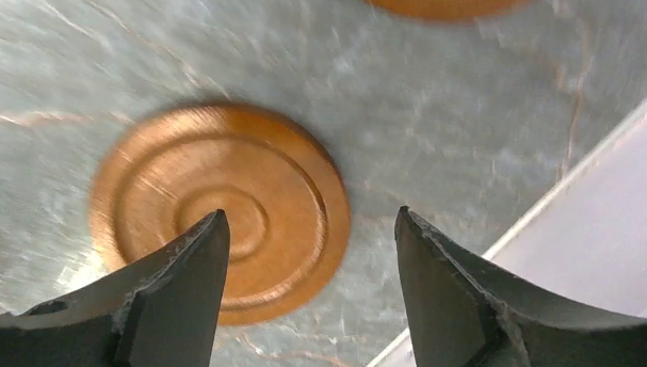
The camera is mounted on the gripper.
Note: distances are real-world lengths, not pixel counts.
distance from the spot at pixel 533,89 to the spot at pixel 0,3	7.9 in.
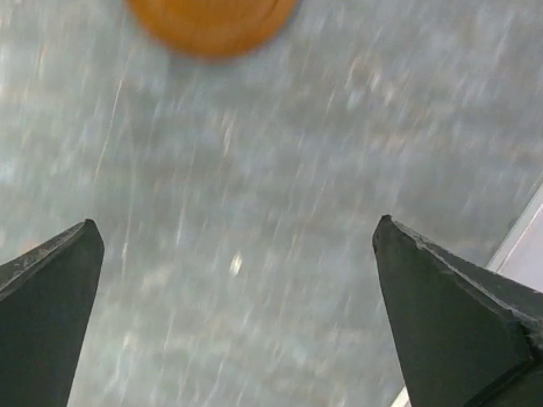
distance from the spot at pixel 108,14 to the spot at pixel 274,258	7.2 in.
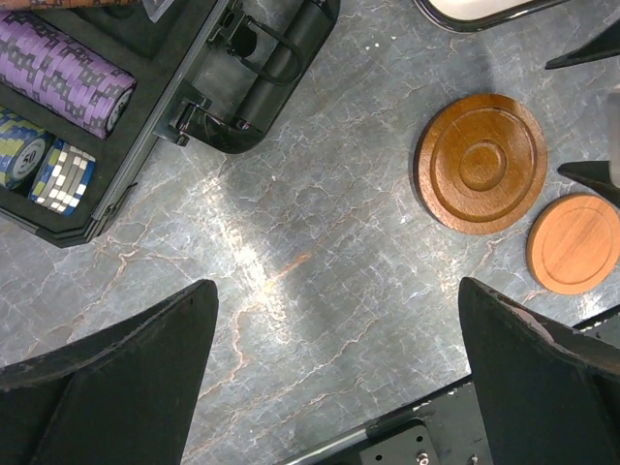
distance from the spot at pixel 15,101 to the spot at pixel 542,311	16.5 in.
